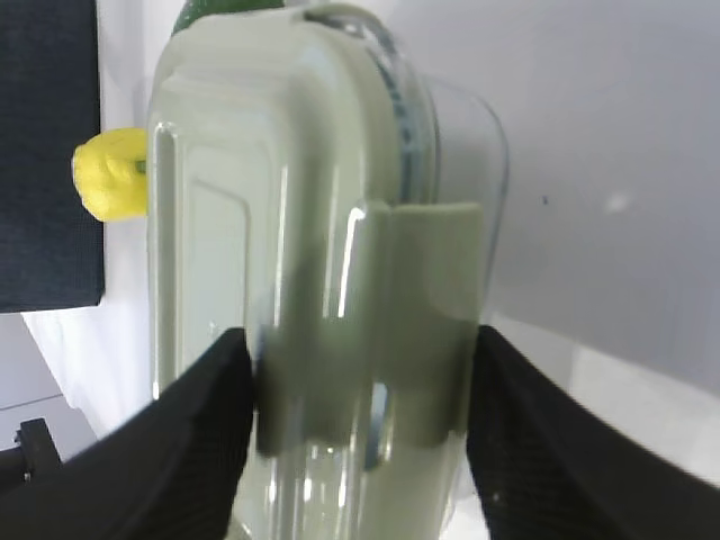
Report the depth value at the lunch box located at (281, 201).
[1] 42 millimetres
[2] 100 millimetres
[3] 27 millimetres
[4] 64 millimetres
2
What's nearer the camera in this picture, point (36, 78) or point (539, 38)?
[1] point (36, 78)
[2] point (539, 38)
2
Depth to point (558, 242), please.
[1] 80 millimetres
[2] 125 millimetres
2
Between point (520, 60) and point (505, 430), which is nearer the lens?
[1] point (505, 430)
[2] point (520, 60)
1
